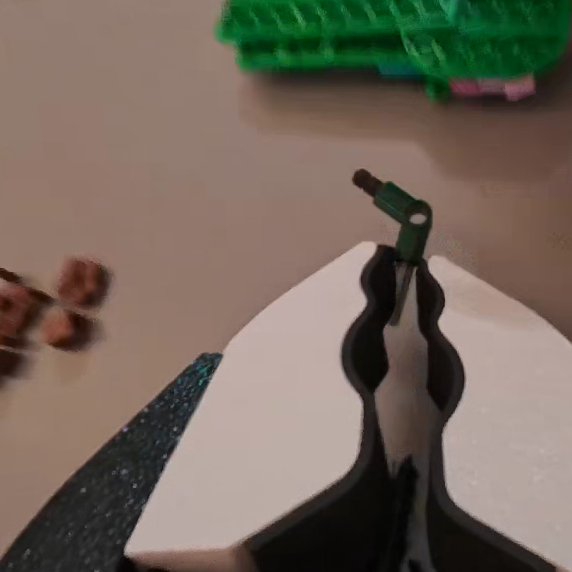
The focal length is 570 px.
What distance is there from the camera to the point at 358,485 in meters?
0.071

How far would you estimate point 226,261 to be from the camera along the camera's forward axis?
0.619ft

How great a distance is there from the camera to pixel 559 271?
14.6 cm

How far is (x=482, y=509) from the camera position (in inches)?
2.58

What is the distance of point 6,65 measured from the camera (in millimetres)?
256

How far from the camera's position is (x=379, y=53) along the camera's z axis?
0.176m

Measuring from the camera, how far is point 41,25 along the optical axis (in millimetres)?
256

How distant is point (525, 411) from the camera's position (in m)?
0.078
